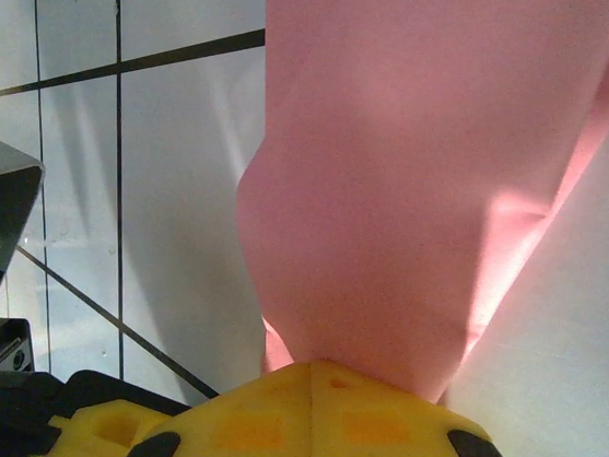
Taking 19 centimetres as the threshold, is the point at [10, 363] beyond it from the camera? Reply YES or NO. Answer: NO.
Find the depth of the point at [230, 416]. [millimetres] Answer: Around 69 millimetres.
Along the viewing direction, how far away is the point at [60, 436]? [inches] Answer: Around 3.7 inches.
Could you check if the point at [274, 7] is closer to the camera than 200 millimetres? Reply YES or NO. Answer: YES.
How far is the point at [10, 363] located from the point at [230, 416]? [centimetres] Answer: Around 9.9 centimetres.
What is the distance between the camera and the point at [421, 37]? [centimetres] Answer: Around 6.3 centimetres.
